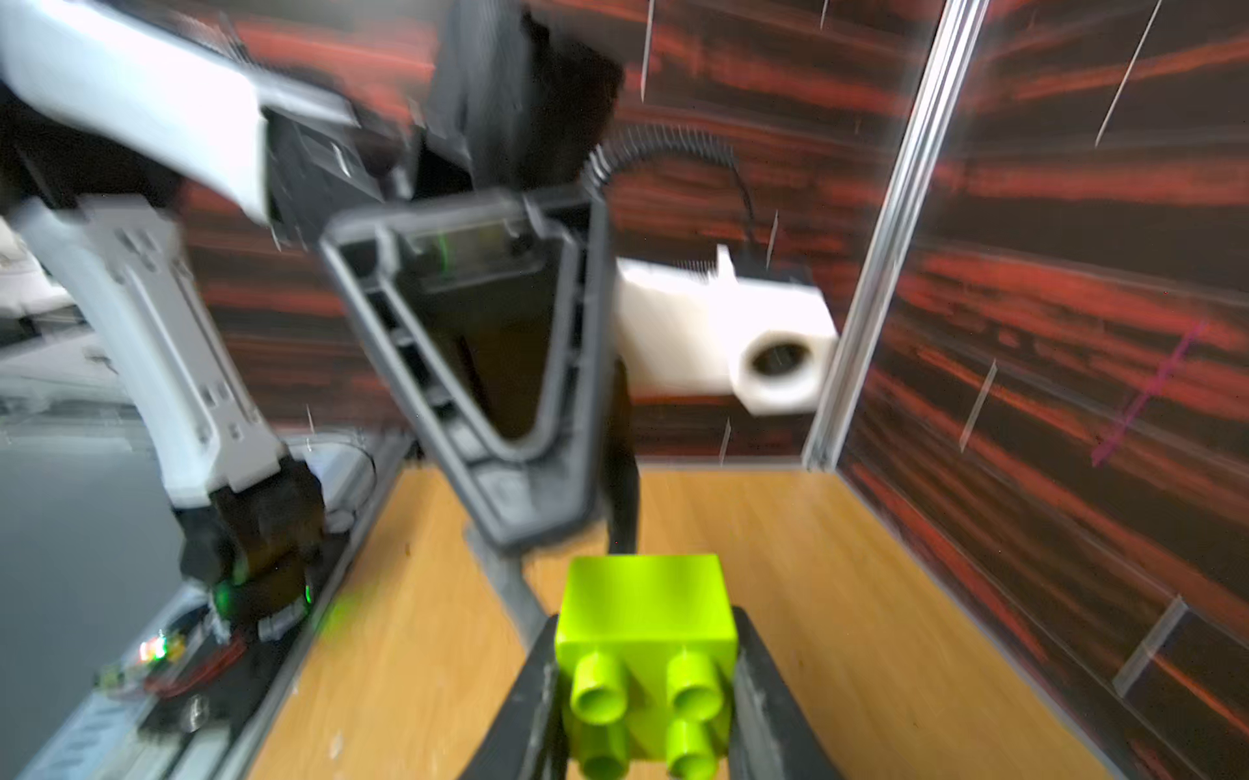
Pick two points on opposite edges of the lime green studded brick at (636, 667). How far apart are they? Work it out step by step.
True size ≈ 3.1 cm
Opposite edges: (559, 667), (733, 667)
Size in the image = 733 − 559 = 174 px
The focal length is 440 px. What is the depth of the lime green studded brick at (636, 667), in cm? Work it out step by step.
Depth = focal length × true size ÷ size in the image = 440 × 3.1 ÷ 174 = 7.8 cm
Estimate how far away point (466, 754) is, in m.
0.34
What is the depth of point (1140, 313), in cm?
41.0
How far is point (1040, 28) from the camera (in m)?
0.51
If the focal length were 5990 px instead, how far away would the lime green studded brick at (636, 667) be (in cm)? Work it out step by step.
Depth = focal length × true size ÷ size in the image = 5990 × 3.1 ÷ 174 = 106.7 cm
